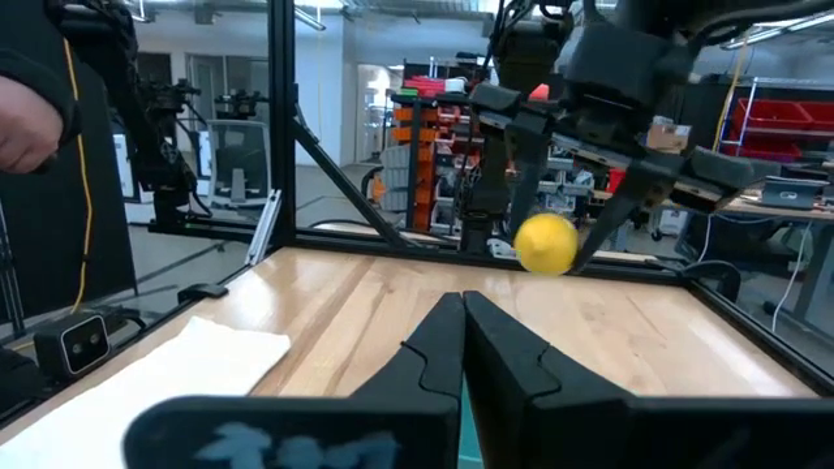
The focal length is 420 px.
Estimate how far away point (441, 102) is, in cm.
247.2
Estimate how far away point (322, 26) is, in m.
4.661
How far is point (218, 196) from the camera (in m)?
3.200
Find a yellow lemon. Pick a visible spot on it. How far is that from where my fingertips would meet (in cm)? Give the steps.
Where the fingertips would meet: pixel (459, 308), depth ≈ 10.9 cm
Yellow lemon: pixel (545, 245), depth ≈ 27.4 cm
Forward = object depth - fingertip depth = 27.4 - 10.9 = 16.5 cm
Right of the fingertips ≈ 7.2 cm
Down from the fingertips ≈ -1.3 cm
Total distance = √(forward² + right² + down²) = √(16.5² + 7.2² + (-1.3)²) = 18.0 cm
